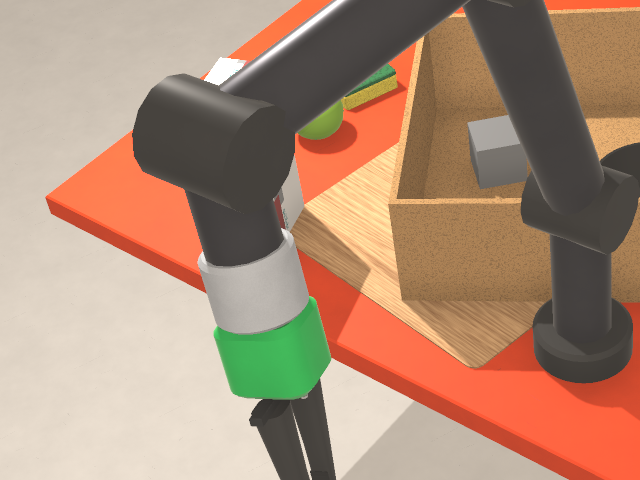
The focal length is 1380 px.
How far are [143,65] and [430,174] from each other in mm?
1658

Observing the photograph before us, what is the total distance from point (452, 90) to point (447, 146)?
2.78 inches

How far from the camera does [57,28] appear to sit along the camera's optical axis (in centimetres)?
314.1

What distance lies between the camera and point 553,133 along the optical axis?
0.98 m

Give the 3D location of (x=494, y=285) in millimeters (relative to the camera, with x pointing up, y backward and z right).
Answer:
(-42, -1267, 160)

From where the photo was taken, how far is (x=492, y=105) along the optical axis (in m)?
1.49

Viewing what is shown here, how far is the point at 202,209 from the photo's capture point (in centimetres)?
81.3

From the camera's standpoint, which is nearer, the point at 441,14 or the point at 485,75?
the point at 441,14

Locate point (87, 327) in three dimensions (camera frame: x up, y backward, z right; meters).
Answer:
(-0.152, -2.393, -0.403)

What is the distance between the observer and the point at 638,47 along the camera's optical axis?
1.42m

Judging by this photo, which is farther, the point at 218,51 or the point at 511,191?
the point at 218,51

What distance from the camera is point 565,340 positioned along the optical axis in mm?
1187

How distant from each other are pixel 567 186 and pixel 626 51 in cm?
42.8

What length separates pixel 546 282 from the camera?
1255 mm

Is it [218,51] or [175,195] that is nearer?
[175,195]

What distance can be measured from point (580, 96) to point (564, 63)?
527 mm

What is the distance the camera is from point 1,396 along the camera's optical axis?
2.30 m
